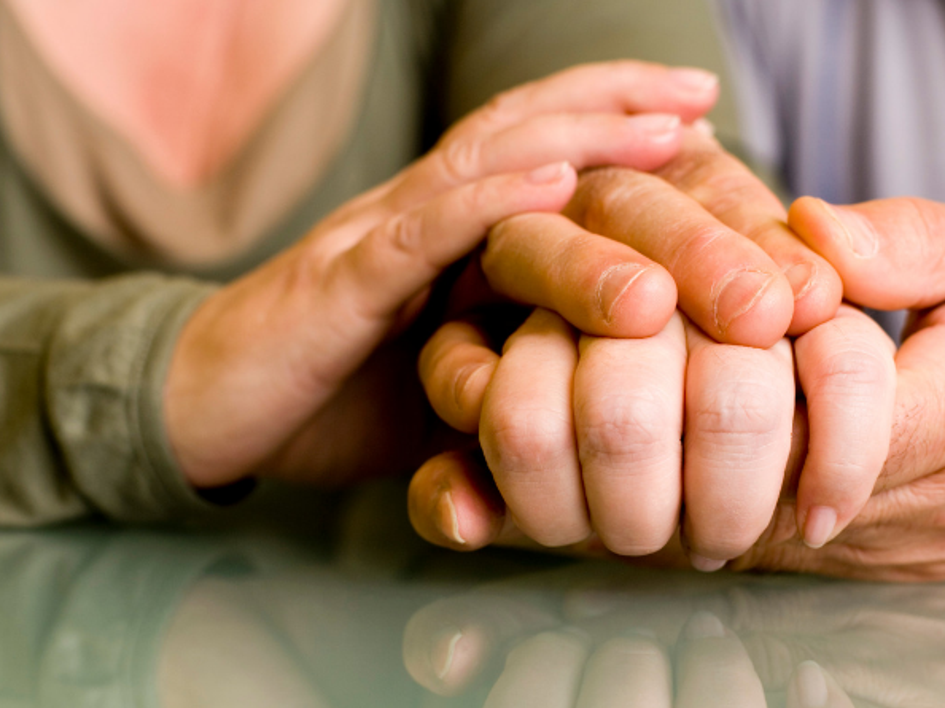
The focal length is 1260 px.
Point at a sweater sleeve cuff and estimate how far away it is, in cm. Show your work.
Pixel: (121, 396)
Endpoints: (121, 279), (124, 521)
Size in the image = sqrt((124 - 121)^2 + (521 - 279)^2) = 242 px
Actual size ≈ 4.5 cm
Distance = focal length * actual size / size in the image = 1260 * 4.5 / 242 = 23.4 cm
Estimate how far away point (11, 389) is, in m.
0.242
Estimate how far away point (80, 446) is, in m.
0.232
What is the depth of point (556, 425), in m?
0.166
